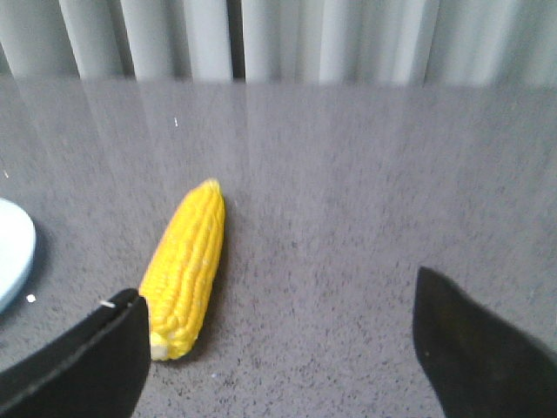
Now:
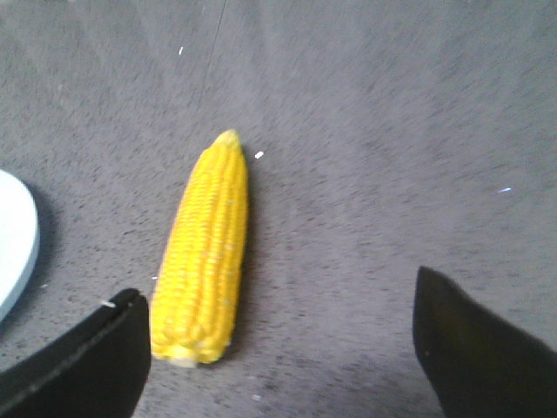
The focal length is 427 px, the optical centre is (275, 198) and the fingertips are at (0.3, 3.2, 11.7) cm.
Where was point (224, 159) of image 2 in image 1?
[208, 198]
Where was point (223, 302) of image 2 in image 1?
[195, 303]
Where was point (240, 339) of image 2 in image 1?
[205, 344]
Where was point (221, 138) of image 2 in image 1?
[206, 183]
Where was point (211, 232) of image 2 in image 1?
[191, 248]
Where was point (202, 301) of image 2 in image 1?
[179, 298]
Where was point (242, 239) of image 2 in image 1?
[216, 260]
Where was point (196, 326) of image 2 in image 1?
[171, 317]
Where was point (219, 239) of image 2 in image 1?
[198, 255]
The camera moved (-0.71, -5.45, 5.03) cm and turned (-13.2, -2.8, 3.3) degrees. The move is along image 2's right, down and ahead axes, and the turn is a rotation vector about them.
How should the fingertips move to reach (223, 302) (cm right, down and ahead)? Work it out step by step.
In image 1: (195, 303)
Lens distortion: small
With the camera's turn undone = (195, 303) rotated by (13.2, 2.8, -3.3) degrees = (222, 206)
Parallax in y = 206 - 302 = -96 px
Pixels from centre = 206 - 198 = 8 px
Depth = (focal length * move down - pixels from centre * move ahead) / parallax = (427 * (-5.45) - 8 * 5.03) / (-96) = (-2327.15 - 40.24) / (-96) = -2367.39 / (-96) = 24.7 cm
Right of the camera = (x - centre x) * depth / focal length = (223 - 275) * 24.7 / 427 = -3.0 cm
Down from the camera = (y - centre y) * depth / focal length = (302 - 198) * 24.7 / 427 = 6.0 cm
Offset = (right, down, depth) - fingertips = (-3.0, 6.0, 24.7) - (0.3, 3.2, 11.7) = (-3.3, 2.8, 13.0) cm
Would the fingertips close on that exact spot? no
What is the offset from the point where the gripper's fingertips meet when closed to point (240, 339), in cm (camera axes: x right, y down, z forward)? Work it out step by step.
In image 1: (205, 344)
Lens distortion: small
With the camera's turn undone = (205, 344) rotated by (13.2, 2.8, -3.3) degrees = (235, 243)
Parallax in y = 243 - 339 = -96 px
Pixels from centre = 243 - 198 = 45 px
Depth = (focal length * move down - pixels from centre * move ahead) / parallax = (427 * (-5.45) - 45 * 5.03) / (-96) = (-2327.15 - 226.35) / (-96) = -2553.5 / (-96) = 26.6 cm
Right of the camera = (x - centre x) * depth / focal length = (240 - 275) * 26.6 / 427 = -2.2 cm
Down from the camera = (y - centre y) * depth / focal length = (339 - 198) * 26.6 / 427 = 8.8 cm
Offset = (right, down, depth) - fingertips = (-2.2, 8.8, 26.6) - (0.3, 3.2, 11.7) = (-2.5, 5.6, 14.9) cm
Would the fingertips close on that exact spot? no
